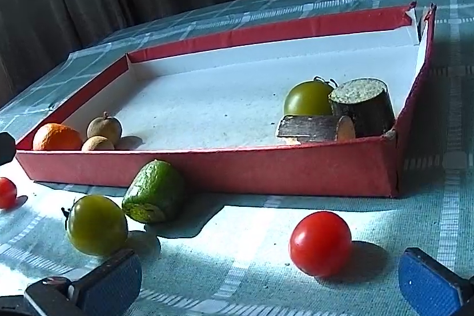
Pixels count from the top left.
Suppose the gripper picks items starting from the bottom of the frame and working up. Which of the green fruit at x=96, y=224 or the green tomato at x=308, y=98 does it pick first? Format: JSON
Answer: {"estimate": "the green fruit"}
If you number the objects in this photo along a horizontal line so that the green tomato at x=308, y=98 gets a larger number than the green fruit at x=96, y=224, do you start counting from the right or left? Format: JSON
Answer: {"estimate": "left"}
To stop the small red tomato at x=321, y=239 from being pushed sideways into the green fruit at x=96, y=224, which side of the small red tomato at x=321, y=239 should a stopper go on, right or left, as the camera sees it? Format: JSON
Answer: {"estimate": "left"}
When rendering a z-buffer whose values increase with distance from the camera, which has the smaller value, the small red tomato at x=321, y=239 or the green tomato at x=308, y=98? Format: JSON
Answer: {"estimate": "the small red tomato"}
If you spun the picture half a turn, which of the green fruit at x=96, y=224 or the green tomato at x=308, y=98 would sit lower in the frame? Format: JSON
Answer: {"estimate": "the green tomato"}
Is the claim 'the green tomato at x=308, y=98 is nearer the camera than the small red tomato at x=321, y=239' false? Format: JSON
Answer: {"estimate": "yes"}
